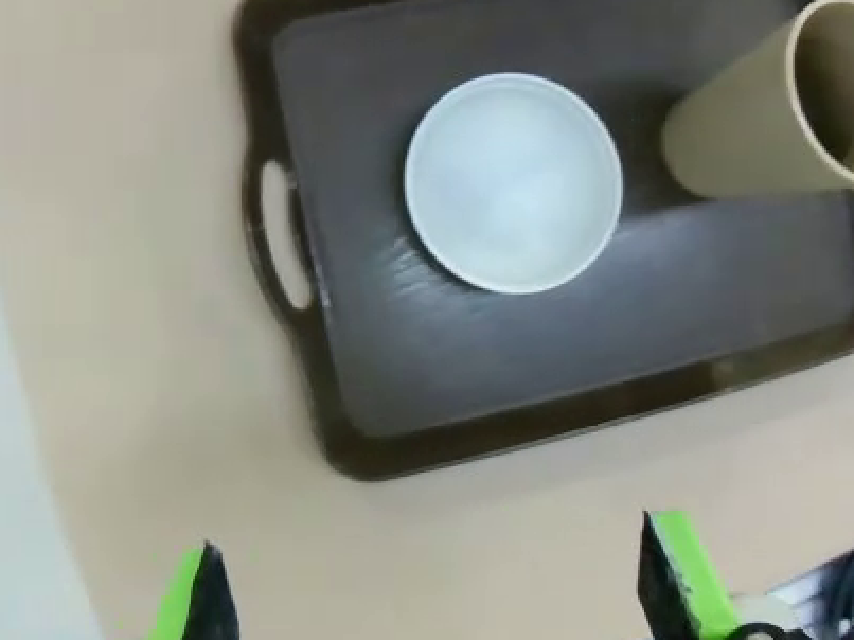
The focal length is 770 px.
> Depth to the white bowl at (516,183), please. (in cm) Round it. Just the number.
43
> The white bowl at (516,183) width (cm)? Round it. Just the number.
13
